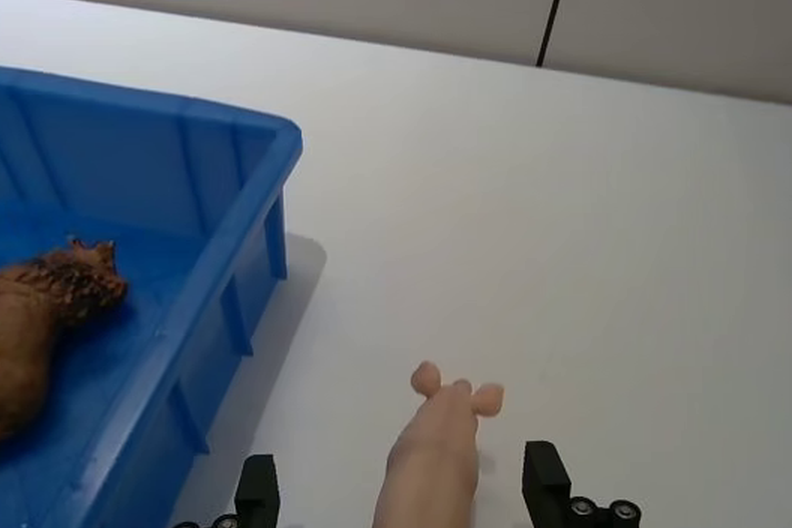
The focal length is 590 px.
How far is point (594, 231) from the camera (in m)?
0.326
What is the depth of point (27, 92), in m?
0.247
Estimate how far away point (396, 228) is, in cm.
31.5
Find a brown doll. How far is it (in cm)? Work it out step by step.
Location: (423, 507)
Edge pixels: (386, 476), (471, 502)
Size in the image = √((471 − 386)² + (502 − 476)²) = 89 px
Actual size ≈ 2.6 cm
Distance from the camera = focal length × actual size / size in the image = 590 × 2.6 / 89 = 17.2 cm
